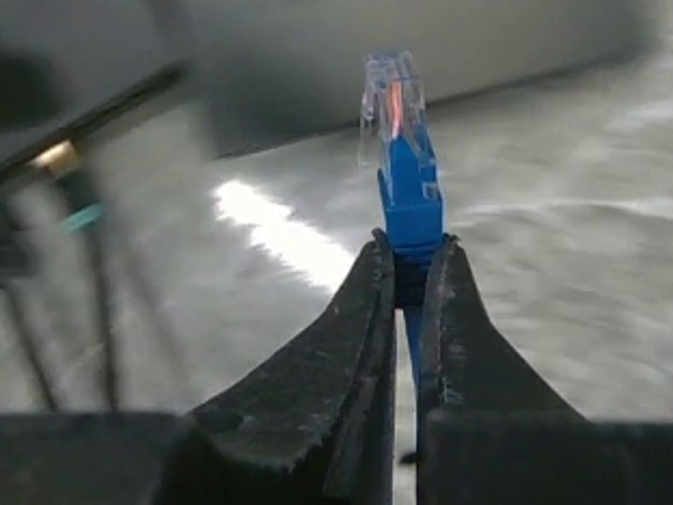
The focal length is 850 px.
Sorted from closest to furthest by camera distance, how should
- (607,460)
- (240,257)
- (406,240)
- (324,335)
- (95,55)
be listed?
(607,460) → (324,335) → (406,240) → (95,55) → (240,257)

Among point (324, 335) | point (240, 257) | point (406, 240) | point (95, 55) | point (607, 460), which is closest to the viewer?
point (607, 460)

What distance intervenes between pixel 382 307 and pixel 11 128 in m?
0.093

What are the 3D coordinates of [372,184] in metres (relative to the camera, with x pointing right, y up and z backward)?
(0.014, 0.026, -0.320)

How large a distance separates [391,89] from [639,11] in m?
0.168

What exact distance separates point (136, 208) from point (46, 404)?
92mm

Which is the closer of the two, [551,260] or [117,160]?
[551,260]

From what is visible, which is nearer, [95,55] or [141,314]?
[95,55]

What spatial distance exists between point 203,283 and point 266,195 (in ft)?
0.145

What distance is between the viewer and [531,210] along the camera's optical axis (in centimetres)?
30.4

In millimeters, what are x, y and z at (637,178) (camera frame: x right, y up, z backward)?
(107, 26, -291)

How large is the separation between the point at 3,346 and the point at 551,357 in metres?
0.227

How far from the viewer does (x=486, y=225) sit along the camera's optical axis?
0.309m

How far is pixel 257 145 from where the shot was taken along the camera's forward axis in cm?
30.5

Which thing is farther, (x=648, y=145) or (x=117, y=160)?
(x=117, y=160)

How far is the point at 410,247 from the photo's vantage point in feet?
0.444

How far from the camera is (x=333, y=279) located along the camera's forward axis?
0.331m

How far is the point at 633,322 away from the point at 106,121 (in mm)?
216

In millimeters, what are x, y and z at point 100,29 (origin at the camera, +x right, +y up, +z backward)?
(-86, 82, -315)

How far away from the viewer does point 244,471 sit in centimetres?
4.5

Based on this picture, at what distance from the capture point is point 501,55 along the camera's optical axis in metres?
0.276

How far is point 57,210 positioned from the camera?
0.360 m

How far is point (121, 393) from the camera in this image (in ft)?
1.197
